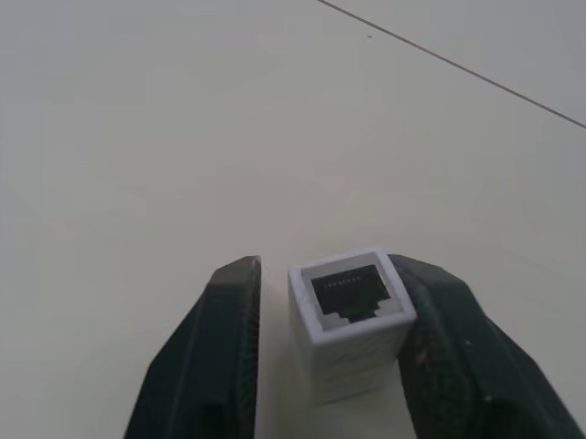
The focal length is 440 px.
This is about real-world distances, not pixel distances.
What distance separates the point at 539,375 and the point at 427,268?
27mm

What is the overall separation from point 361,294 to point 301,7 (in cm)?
15.0

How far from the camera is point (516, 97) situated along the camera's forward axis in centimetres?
16.2

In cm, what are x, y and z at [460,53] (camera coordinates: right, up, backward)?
(6.6, 6.6, -17.4)

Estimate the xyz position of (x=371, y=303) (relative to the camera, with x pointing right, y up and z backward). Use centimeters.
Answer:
(1.4, -1.6, -8.1)

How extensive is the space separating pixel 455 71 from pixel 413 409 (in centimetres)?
13.2

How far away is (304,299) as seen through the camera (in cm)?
7.7

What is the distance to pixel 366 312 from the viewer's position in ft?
0.26

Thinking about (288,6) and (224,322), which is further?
(288,6)

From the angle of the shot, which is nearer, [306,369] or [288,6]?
[306,369]

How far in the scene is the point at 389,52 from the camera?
174 millimetres

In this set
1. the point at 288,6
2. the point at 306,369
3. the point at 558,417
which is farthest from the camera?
the point at 288,6

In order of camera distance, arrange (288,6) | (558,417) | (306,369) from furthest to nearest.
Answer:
(288,6)
(306,369)
(558,417)

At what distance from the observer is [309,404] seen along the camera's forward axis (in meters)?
0.09

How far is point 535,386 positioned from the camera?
0.06m

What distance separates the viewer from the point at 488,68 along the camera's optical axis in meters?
0.17

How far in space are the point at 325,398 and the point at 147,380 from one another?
41mm

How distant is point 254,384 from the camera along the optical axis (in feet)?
0.28

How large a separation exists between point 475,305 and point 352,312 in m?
0.02

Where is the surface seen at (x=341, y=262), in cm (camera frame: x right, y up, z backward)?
(0.9, -0.8, -8.0)

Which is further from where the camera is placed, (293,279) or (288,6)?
(288,6)

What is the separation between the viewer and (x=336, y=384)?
88 millimetres
